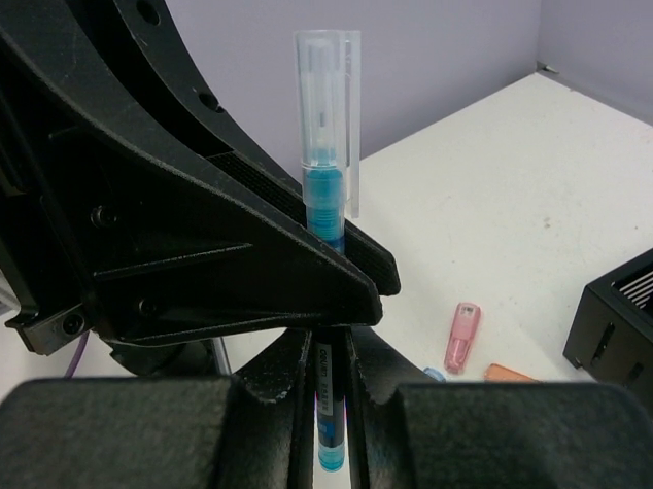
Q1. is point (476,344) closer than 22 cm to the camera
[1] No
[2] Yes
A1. 1

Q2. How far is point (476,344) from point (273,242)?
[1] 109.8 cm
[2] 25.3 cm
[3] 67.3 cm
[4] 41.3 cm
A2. 4

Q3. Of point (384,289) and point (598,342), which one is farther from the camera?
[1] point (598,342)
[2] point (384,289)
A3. 1

